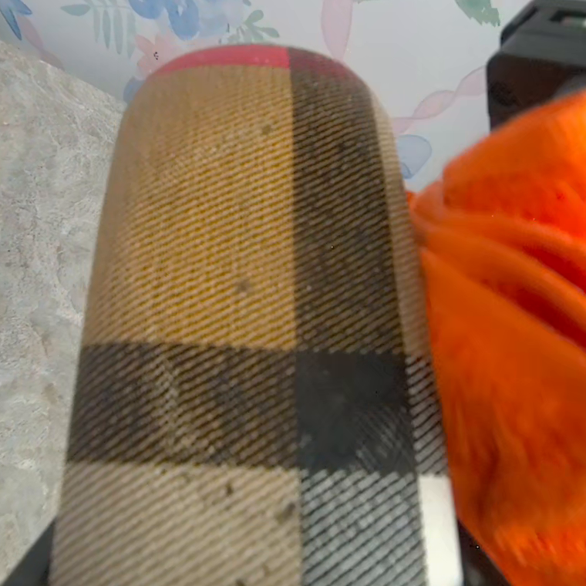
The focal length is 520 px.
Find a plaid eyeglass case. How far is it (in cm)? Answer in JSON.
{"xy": [256, 533], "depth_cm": 7.0}
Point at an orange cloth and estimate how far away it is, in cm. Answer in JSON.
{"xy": [549, 225], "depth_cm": 7.9}
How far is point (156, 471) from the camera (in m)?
0.073
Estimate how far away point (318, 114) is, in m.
0.100
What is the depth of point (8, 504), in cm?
33.5
